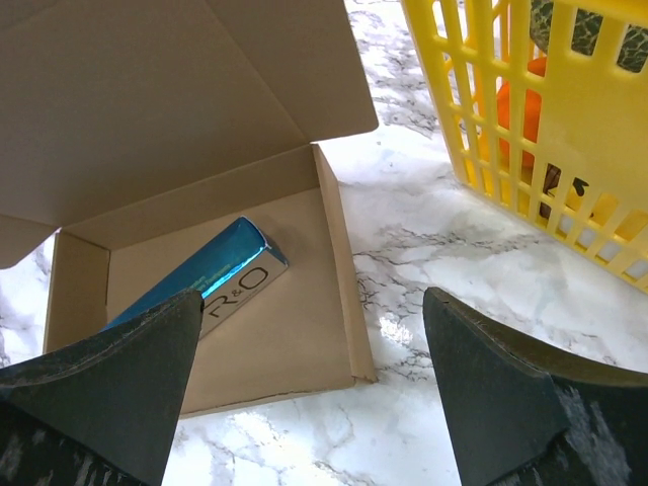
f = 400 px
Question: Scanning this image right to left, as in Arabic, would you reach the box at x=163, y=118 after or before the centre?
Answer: after

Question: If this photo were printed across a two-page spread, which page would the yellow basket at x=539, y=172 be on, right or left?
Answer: right

